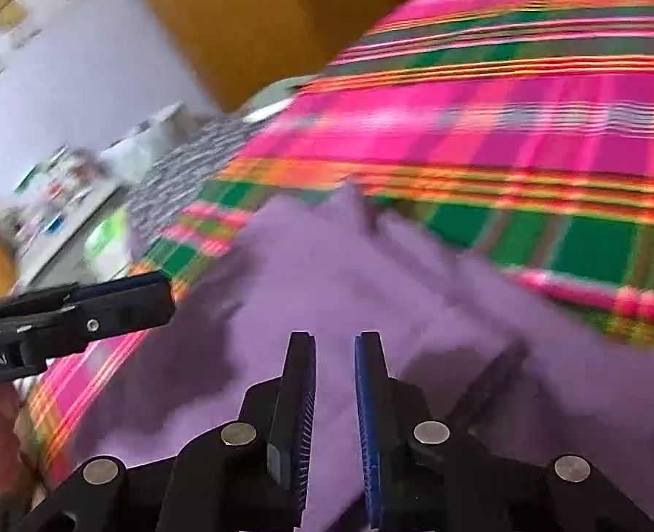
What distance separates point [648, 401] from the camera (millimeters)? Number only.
108
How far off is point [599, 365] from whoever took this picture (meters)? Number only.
0.122
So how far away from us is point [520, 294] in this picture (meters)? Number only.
0.157
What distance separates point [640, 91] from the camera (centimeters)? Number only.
22.1
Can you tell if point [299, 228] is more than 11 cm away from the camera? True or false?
true
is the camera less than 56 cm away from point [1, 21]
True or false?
false
